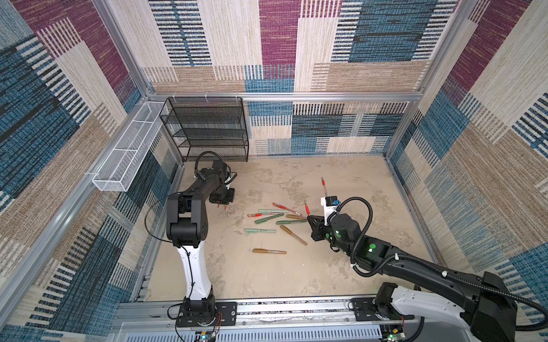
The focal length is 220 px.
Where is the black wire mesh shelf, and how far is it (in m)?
(203, 129), 1.111 m
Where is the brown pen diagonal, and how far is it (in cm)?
(291, 233), 92.8 cm
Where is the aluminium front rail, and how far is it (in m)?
(129, 322), 0.739 m
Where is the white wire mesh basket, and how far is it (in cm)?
(118, 170), 72.0 cm
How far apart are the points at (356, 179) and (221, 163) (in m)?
0.689
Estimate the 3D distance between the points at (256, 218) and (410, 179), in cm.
78.1
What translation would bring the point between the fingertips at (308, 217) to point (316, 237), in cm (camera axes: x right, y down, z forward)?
1.0, 4.5, -10.0
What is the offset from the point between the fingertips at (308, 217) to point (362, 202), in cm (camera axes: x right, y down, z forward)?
13.8, -7.1, -14.1
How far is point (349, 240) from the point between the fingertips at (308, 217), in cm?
21.6
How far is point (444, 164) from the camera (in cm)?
85.2
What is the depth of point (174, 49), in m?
0.814
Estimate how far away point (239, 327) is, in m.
0.730
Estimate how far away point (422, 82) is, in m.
0.926
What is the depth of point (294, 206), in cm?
102.5
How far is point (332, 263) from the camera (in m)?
0.858
